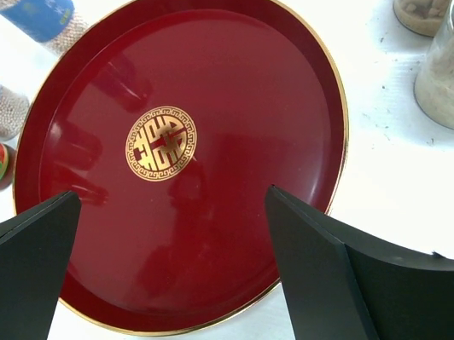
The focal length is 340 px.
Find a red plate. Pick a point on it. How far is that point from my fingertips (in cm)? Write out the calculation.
Where the fingertips would meet: pixel (171, 197), depth ≈ 14.9 cm
Red plate: pixel (199, 99), depth ≈ 29.5 cm
Forward = object depth − fingertip depth = 29.5 − 14.9 = 14.6 cm
Right of the fingertips ≈ 2.0 cm
Down from the fingertips ≈ -6.7 cm
Distance = √(forward² + right² + down²) = √(14.6² + 2.0² + (-6.7)²) = 16.2 cm
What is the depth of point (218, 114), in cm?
28.3
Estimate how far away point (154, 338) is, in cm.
25.5
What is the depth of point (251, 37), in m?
0.292
